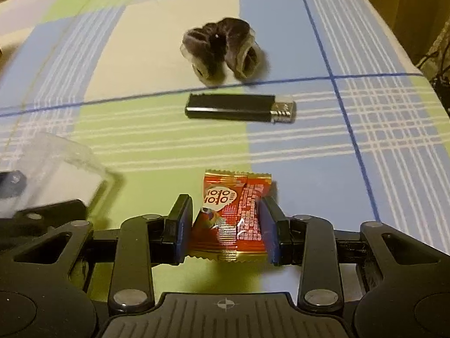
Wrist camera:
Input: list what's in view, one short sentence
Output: A red snack packet, a black USB stick, a dark scrunchie, a clear plastic item and a black gripper are on or over a checked tablecloth.
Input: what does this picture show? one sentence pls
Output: A black two-finger gripper is positioned around a small item on a table with a blue, green and cream plaid cloth, with a few other small items nearby.
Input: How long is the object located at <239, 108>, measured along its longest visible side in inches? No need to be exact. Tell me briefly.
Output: Around 3 inches, longest side.
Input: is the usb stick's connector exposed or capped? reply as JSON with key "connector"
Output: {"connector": "exposed"}
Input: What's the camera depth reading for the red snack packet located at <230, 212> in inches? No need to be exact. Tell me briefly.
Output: 6 inches or so.
